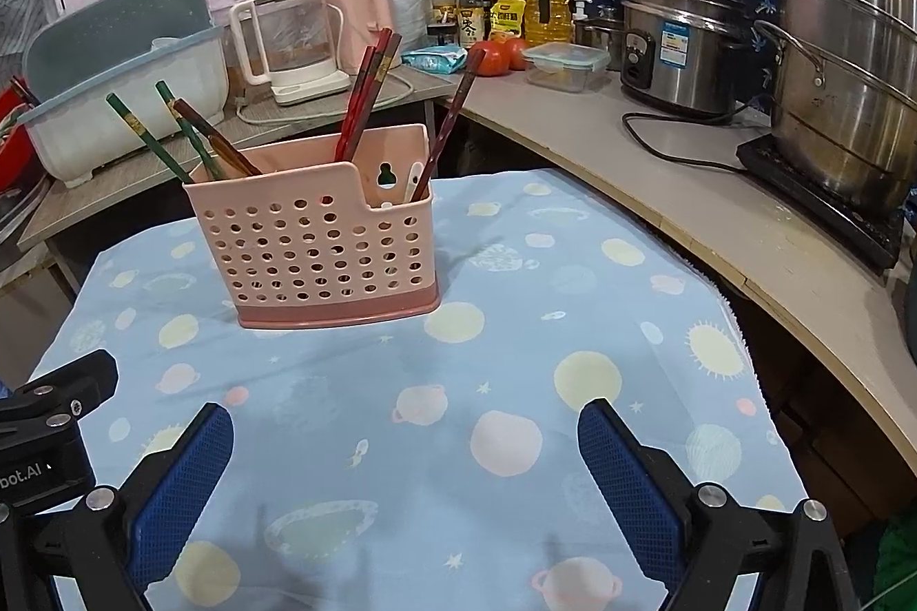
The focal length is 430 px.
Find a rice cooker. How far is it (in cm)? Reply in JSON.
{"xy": [683, 46], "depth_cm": 51.4}
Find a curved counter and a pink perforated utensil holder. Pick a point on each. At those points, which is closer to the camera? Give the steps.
Curved counter: pixel (712, 198), depth ≈ 41.2 cm
Pink perforated utensil holder: pixel (320, 246), depth ≈ 31.6 cm
Depths: 31.6 < 41.2
Answer: pink perforated utensil holder
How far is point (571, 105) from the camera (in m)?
0.648
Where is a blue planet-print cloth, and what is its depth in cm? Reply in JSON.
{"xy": [492, 446], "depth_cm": 26.5}
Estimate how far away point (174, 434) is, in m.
0.288
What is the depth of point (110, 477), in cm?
25.6
